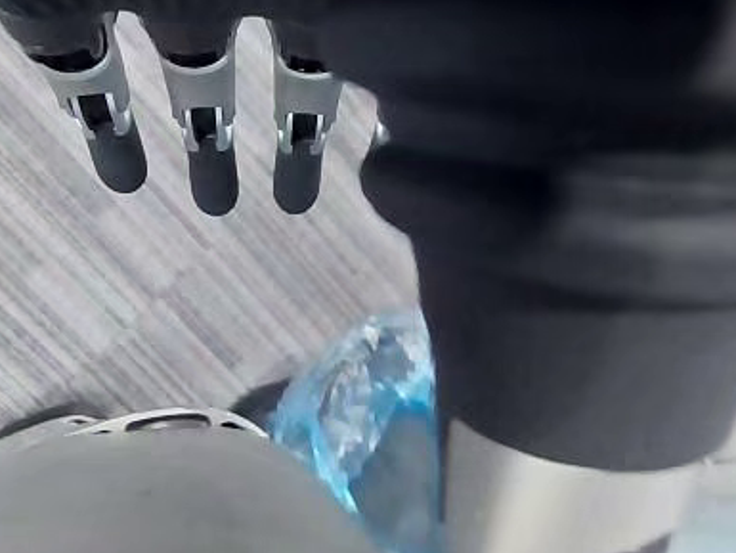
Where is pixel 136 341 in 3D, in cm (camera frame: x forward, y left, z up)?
(57.2, 23.7, -6.7)

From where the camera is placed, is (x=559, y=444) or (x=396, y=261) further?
(x=396, y=261)

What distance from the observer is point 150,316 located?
0.586 metres

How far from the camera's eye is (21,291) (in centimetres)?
52.1

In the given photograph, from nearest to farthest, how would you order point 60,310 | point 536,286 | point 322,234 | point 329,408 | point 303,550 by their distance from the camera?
point 536,286
point 303,550
point 329,408
point 60,310
point 322,234

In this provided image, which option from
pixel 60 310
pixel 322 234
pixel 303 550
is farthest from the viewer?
pixel 322 234

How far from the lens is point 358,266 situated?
0.763 meters

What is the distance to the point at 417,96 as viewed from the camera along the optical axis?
0.056 m

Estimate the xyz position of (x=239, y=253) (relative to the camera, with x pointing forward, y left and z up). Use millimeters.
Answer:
(664, 151, 27)

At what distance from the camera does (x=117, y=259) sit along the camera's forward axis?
0.579 metres

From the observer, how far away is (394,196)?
0.064 m

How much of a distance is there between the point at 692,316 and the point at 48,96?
655mm

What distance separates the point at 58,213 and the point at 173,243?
0.386ft

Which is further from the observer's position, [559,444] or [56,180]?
[56,180]

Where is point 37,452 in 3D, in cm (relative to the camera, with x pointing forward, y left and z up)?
(17.1, 10.3, -5.5)

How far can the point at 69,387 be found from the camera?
528 millimetres

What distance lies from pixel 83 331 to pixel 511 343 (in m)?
0.565

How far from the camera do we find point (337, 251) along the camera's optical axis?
2.452 ft

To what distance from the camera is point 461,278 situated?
0.064 m

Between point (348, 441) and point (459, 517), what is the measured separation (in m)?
0.346

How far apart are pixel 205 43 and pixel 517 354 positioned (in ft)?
0.296

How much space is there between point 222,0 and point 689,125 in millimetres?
50

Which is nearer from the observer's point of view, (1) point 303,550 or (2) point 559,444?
(2) point 559,444
